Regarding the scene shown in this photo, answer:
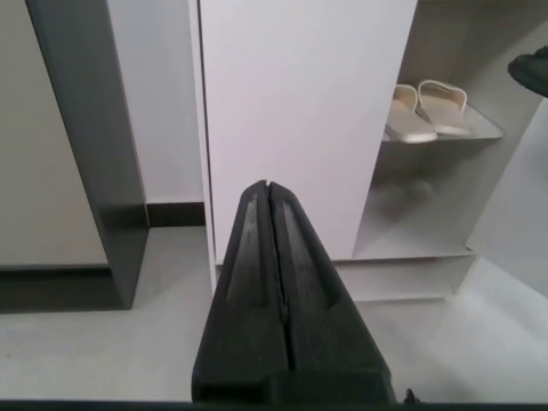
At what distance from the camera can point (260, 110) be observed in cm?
49.0

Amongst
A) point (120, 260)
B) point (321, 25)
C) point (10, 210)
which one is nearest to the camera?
point (321, 25)

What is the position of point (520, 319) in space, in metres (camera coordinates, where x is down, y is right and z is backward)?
(0.220, 0.471, -0.781)

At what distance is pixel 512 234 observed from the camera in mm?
636

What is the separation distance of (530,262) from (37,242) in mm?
782

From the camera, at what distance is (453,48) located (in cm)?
73.9

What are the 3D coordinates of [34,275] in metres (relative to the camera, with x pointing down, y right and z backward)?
(0.140, -0.478, -0.711)

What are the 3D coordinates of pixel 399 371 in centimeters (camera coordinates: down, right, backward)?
(28.9, 21.4, -68.2)

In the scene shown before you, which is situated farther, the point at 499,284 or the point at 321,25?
the point at 499,284

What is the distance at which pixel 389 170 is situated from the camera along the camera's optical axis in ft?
2.839

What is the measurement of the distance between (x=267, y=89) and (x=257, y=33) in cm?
6.7

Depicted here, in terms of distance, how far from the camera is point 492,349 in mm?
732

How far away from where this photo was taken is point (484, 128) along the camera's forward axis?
64.8cm

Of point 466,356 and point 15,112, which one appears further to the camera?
point 466,356

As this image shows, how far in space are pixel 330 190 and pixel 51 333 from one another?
571 millimetres

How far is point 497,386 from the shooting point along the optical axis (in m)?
0.689

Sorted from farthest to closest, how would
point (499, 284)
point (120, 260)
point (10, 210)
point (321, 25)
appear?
1. point (499, 284)
2. point (120, 260)
3. point (10, 210)
4. point (321, 25)

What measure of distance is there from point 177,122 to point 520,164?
1.942 feet

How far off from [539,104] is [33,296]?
2.932 ft

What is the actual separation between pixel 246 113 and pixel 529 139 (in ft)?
1.318

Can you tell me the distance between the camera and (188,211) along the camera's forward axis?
899mm

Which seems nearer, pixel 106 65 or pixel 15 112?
pixel 15 112

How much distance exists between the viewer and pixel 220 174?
54.4 cm
